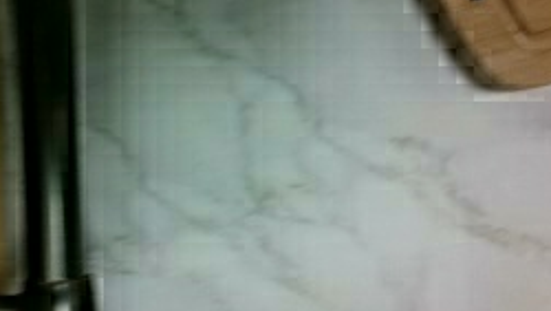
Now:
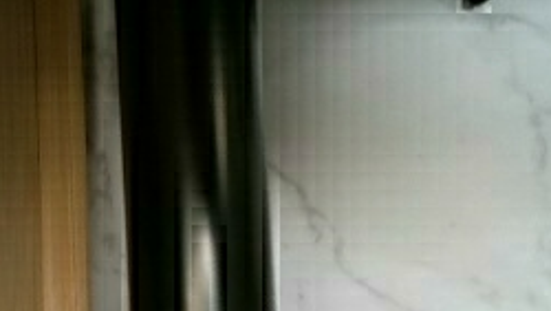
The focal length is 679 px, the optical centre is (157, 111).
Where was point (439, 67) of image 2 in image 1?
[196, 80]
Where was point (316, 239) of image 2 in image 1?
[129, 172]
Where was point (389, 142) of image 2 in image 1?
[169, 119]
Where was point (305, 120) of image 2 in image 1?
[126, 107]
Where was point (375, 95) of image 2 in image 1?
[164, 94]
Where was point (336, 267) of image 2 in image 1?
[140, 187]
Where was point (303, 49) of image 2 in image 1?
[126, 67]
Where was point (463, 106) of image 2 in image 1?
[208, 101]
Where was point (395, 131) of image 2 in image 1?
[173, 113]
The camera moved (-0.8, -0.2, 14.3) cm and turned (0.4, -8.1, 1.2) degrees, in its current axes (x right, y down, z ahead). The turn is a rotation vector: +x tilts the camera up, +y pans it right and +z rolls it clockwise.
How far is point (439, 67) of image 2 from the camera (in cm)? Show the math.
Match in image 1: (196, 80)
Lens distortion: small
Without the rotation = (196, 80) rotated by (-0.4, 8.1, -1.2) degrees = (293, 82)
Disparity in x = 293 - 439 = -146 px
Pixels from centre = 293 - 157 = 136 px
Depth = (focal length * move right - pixels from centre * move ahead) / disparity = (679 * (-0.8) - 136 * 14.3) / (-146) = (-543.2 - 1944.8) / (-146) = -2488 / (-146) = 17.0 cm
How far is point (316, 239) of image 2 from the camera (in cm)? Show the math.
Match in image 1: (129, 172)
Lens distortion: small
Without the rotation = (129, 172) rotated by (-0.4, 8.1, -1.2) degrees = (227, 177)
Disparity in x = 227 - 316 = -89 px
Pixels from centre = 227 - 157 = 70 px
Depth = (focal length * move right - pixels from centre * move ahead) / disparity = (679 * (-0.8) - 70 * 14.3) / (-89) = (-543.2 - 1001) / (-89) = -1544.2 / (-89) = 17.4 cm
